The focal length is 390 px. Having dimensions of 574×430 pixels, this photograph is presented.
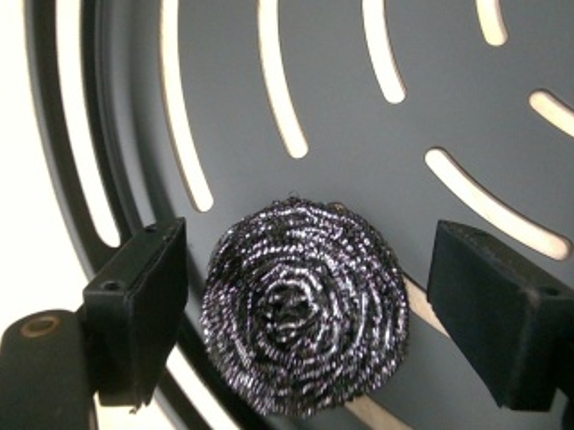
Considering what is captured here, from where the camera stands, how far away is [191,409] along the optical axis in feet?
0.453

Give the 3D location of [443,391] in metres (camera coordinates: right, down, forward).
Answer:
(0.052, 0.059, 0.130)

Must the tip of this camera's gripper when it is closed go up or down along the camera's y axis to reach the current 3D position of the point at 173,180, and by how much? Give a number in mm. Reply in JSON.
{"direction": "up", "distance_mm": 22}

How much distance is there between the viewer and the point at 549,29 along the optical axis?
0.451ft

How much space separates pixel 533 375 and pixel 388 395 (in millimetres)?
72

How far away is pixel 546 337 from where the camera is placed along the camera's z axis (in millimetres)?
66

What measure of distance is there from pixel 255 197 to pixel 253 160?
0.014m

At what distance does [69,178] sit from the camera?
150 mm

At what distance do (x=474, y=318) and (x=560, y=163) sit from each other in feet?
0.271

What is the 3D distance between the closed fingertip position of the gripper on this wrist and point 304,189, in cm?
3.4

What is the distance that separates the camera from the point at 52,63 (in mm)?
156

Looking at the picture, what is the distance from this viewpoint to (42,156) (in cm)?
15.4

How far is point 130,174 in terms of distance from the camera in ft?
0.483

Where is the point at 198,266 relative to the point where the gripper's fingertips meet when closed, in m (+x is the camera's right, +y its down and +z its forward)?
(-0.036, 0.010, 0.028)

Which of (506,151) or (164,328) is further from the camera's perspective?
(506,151)

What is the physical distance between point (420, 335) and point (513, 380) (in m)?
0.064

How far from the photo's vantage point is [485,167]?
0.446ft

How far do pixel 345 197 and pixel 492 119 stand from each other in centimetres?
5.7

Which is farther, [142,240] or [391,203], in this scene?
[391,203]

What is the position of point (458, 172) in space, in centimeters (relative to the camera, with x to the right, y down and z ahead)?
(5.9, -1.4, 13.6)

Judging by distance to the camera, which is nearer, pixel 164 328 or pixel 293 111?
pixel 164 328

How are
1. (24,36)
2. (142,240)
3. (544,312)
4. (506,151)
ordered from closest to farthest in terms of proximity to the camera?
1. (544,312)
2. (142,240)
3. (506,151)
4. (24,36)

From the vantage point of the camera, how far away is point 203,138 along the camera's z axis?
147 millimetres

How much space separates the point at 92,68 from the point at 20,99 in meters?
0.035

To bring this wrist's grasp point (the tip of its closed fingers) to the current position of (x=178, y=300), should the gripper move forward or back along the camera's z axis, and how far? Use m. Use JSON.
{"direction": "back", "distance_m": 0.021}

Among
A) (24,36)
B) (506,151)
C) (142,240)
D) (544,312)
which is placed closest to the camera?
(544,312)

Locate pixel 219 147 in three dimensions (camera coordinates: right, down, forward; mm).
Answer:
(-26, -25, 146)
